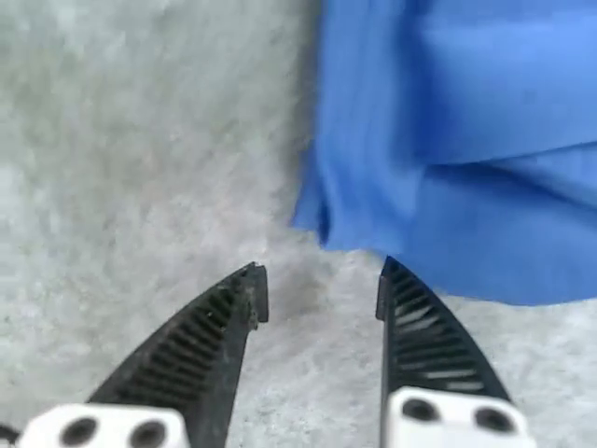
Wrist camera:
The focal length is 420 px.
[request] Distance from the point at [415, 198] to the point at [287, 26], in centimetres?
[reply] approximately 7 cm
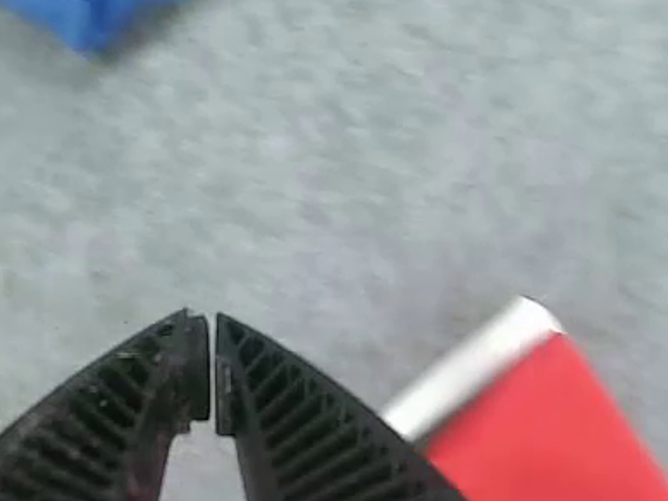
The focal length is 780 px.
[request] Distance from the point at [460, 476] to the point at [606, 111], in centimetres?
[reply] approximately 16 cm
